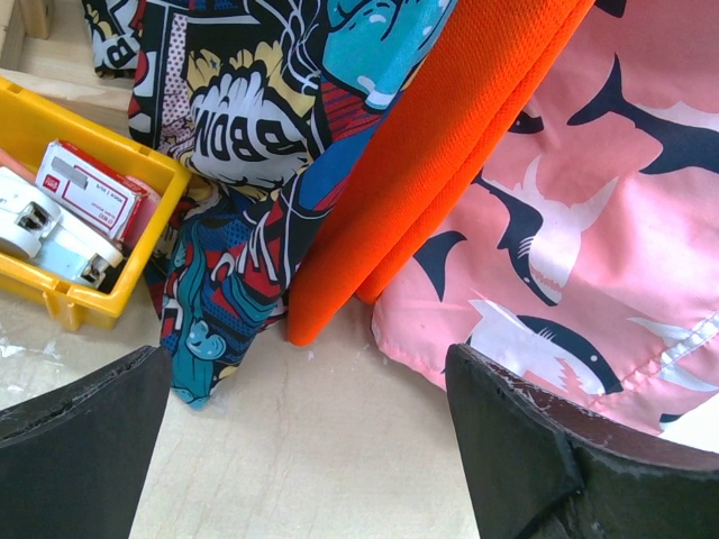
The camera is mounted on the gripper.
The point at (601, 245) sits 28.3 centimetres from the camera.
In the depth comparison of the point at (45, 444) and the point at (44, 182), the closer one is the point at (45, 444).
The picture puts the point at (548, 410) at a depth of 9.3 centimetres.
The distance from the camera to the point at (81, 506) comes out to 9.1 centimetres.
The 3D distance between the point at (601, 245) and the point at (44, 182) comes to 35.7 centimetres.
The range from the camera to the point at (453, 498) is 41.6 centimetres.
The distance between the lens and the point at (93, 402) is 9.5 centimetres.
